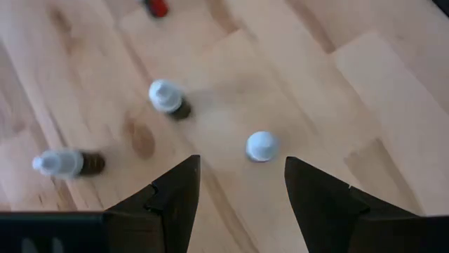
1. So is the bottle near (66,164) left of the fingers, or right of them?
left
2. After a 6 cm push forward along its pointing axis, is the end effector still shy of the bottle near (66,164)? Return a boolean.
false
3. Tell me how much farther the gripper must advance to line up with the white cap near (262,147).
0.7 in
